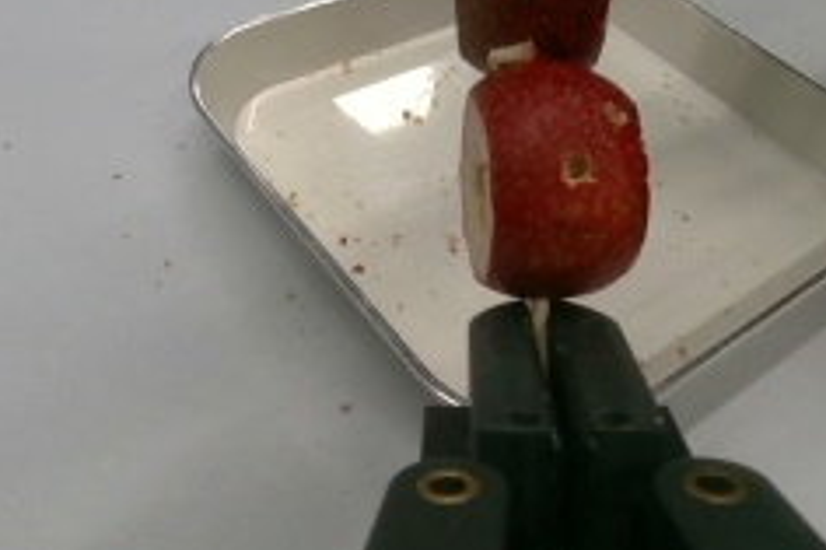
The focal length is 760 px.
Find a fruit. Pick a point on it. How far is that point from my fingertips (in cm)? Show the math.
Where the fingertips would meet: at (524, 373), depth ≈ 11.4 cm
Fruit: at (554, 162), depth ≈ 8.3 cm
Forward = object depth − fingertip depth = 8.3 − 11.4 = -3.1 cm
Right of the fingertips ≈ 0.1 cm
Down from the fingertips ≈ -2.5 cm
Distance = √(forward² + right² + down²) = √((-3.1)² + 0.1² + (-2.5)²) = 4.0 cm
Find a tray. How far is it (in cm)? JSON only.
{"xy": [330, 85], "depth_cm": 22.1}
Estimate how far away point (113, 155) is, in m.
0.199
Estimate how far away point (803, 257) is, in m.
0.195
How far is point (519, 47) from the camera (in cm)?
9.5
